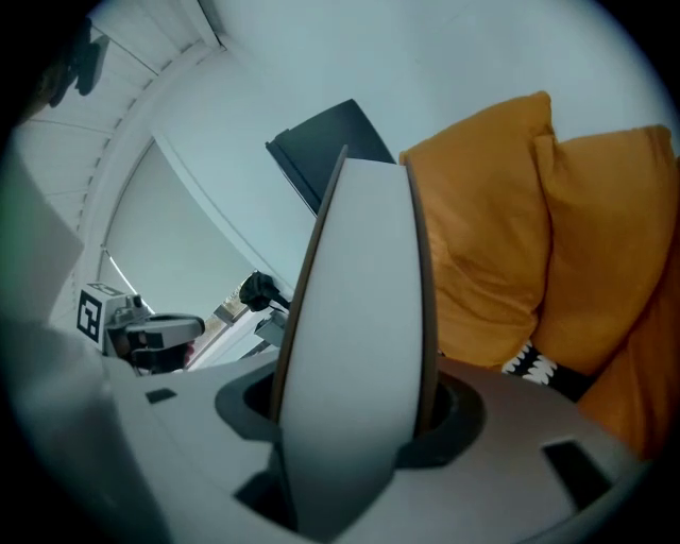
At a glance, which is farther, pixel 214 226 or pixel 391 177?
pixel 214 226

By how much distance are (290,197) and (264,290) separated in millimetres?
780

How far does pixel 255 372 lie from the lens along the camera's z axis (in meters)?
0.064

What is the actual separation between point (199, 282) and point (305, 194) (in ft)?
5.397

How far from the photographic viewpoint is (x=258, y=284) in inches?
48.54

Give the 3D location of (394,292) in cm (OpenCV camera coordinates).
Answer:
(2.3, 0.9, 6.7)

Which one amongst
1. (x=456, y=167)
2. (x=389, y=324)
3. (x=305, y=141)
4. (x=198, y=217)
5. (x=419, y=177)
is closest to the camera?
(x=389, y=324)

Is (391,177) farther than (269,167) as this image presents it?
No

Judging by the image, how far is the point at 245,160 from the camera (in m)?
0.963

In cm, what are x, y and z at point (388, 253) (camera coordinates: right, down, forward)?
(2.3, -0.9, 7.5)

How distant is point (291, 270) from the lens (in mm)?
1361

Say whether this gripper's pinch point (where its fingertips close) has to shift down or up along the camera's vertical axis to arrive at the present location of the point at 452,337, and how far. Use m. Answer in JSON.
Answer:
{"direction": "down", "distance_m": 0.076}

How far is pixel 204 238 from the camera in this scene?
1223 mm

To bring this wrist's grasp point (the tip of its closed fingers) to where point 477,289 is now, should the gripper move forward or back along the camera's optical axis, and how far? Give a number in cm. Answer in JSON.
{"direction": "forward", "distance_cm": 12.2}

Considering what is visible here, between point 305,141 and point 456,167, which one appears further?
point 305,141

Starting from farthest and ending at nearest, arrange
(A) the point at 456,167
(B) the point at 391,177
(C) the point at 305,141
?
(C) the point at 305,141, (A) the point at 456,167, (B) the point at 391,177

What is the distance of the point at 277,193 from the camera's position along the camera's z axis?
110.4 cm

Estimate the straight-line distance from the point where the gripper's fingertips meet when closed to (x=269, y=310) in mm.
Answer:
1578

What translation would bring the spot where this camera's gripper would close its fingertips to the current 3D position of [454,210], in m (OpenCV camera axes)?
(0.208, -0.163, 0.134)

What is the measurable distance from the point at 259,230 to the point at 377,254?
1.347 meters

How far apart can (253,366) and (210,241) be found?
1.704m

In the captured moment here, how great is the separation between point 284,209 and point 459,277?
122.7 cm

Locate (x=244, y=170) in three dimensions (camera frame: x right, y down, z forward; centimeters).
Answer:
(-74.1, -78.1, 99.2)

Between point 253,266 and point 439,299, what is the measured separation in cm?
152.1

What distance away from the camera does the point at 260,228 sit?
46.71 inches

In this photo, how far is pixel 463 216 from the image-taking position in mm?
226

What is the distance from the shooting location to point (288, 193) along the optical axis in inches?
43.98
